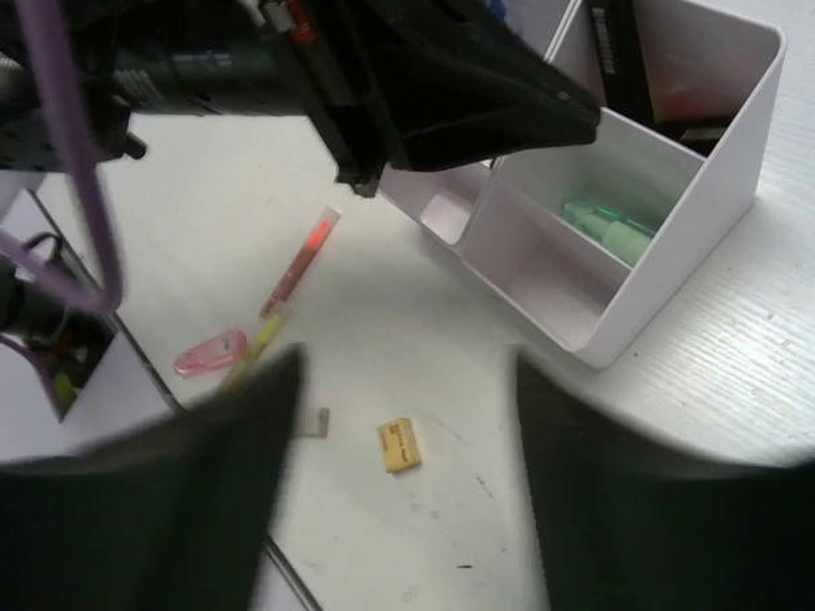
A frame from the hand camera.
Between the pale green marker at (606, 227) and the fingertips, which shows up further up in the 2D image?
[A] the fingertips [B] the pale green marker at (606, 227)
B
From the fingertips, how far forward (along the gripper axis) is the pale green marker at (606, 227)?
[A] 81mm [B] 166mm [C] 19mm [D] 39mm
B
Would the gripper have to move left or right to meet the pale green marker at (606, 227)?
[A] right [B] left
A
